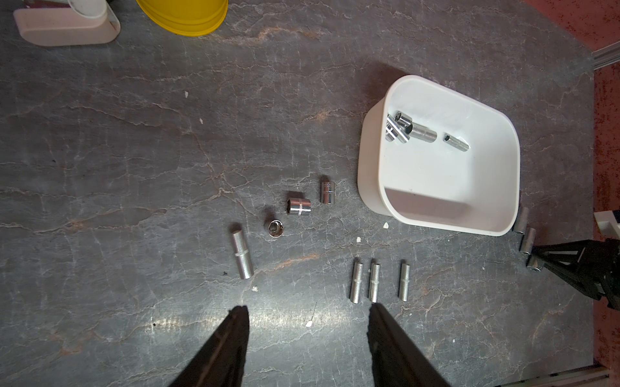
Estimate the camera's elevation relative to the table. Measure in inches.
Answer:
Roughly 10.1 in.
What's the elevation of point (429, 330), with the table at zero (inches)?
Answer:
Roughly 0.0 in.
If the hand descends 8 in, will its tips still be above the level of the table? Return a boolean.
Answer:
False.
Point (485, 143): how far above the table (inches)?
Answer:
Roughly 1.2 in.
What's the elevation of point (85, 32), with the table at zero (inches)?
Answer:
Roughly 0.7 in.
